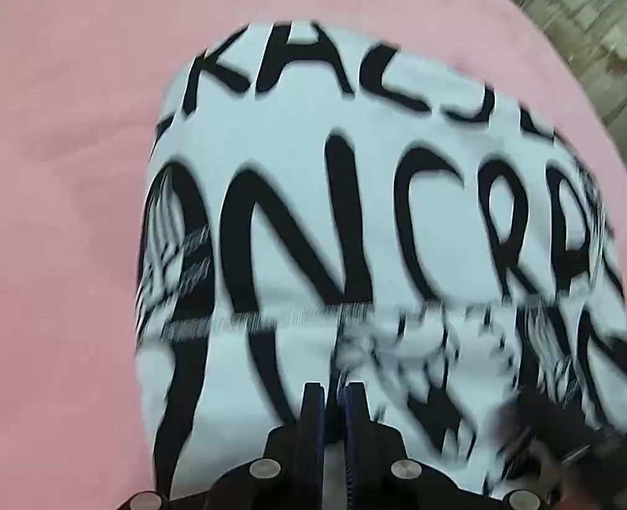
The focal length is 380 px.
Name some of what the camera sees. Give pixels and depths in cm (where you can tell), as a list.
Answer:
- pink bed (18, 251): 21.2 cm
- shirt (378, 226)

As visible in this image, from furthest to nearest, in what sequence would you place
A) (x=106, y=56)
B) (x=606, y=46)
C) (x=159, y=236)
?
(x=606, y=46) → (x=106, y=56) → (x=159, y=236)

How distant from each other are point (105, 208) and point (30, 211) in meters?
0.066

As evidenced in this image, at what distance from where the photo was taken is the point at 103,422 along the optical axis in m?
0.177

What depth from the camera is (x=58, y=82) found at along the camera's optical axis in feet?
0.961

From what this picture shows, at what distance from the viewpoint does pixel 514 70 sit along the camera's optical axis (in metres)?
0.414

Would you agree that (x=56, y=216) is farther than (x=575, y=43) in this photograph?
No

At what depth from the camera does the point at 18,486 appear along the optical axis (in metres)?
0.146

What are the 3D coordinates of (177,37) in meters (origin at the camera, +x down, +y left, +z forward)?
(-0.231, 0.142, 0.340)

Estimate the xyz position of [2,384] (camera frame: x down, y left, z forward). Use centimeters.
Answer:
(7.3, 19.6, 17.1)

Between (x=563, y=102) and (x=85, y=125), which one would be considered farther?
(x=563, y=102)

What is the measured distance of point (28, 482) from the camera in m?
0.149

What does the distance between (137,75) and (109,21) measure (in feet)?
0.486

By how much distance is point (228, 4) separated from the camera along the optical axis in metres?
0.385

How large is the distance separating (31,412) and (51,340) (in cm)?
4.6

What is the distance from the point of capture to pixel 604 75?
32.05 inches

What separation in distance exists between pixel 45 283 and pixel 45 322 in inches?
1.07

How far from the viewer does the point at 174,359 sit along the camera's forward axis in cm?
13.1
